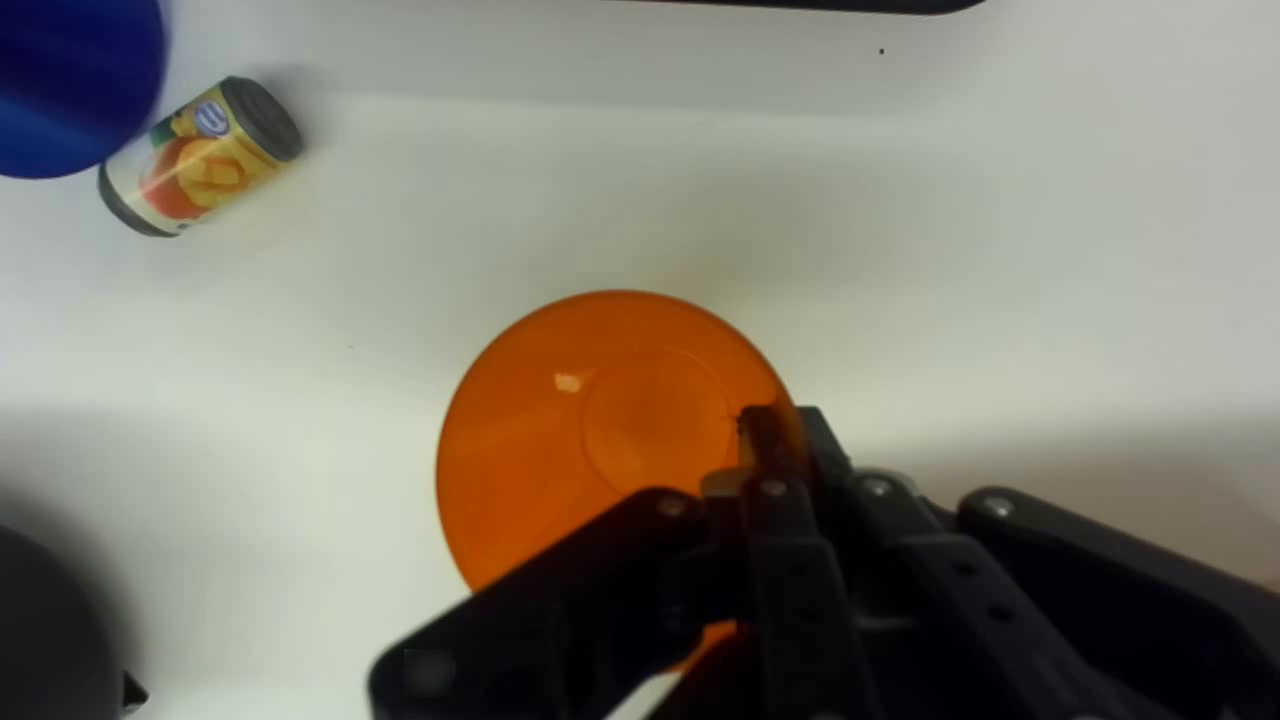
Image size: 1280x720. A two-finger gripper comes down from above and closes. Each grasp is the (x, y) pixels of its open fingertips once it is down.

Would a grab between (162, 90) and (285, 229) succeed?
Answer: Yes

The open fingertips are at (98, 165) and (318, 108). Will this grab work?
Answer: No

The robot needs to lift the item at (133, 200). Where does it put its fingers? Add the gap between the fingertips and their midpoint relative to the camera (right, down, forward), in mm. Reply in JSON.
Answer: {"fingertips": [[168, 99], [264, 232]], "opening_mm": 48, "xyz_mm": [-134, -61, 231]}

